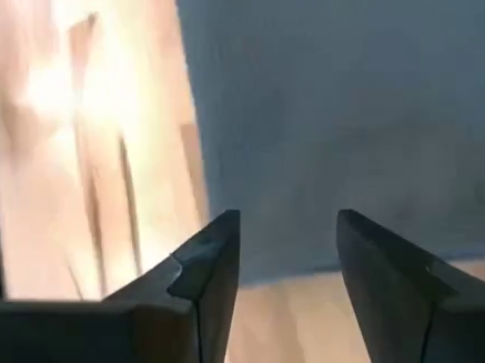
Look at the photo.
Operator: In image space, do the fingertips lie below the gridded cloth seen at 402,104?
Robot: Yes.
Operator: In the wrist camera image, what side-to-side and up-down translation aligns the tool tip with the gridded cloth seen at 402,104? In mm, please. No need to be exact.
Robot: I'd say 54 millimetres right and 24 millimetres up.
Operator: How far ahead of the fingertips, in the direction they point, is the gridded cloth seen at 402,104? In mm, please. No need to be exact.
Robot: Close to 69 millimetres.
